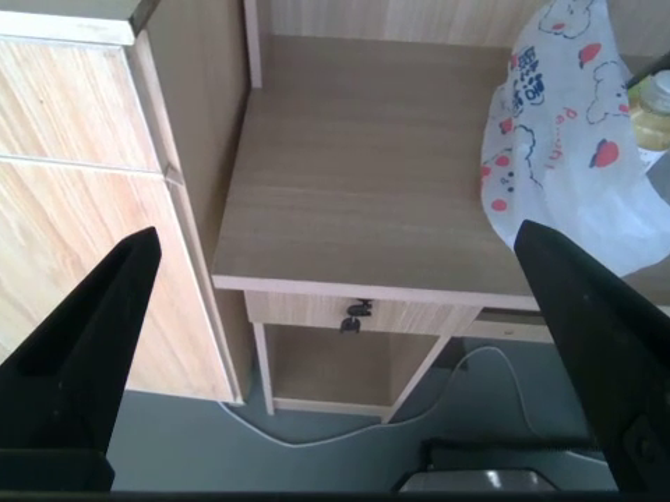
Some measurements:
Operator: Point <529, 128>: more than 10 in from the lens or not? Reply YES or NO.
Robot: YES
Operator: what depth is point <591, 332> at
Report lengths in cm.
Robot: 10.2 cm
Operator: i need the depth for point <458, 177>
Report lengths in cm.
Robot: 61.1 cm
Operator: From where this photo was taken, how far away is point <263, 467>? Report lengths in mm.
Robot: 1034 mm
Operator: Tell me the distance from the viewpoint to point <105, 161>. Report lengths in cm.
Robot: 41.4 cm
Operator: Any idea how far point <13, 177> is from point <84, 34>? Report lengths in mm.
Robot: 215 mm
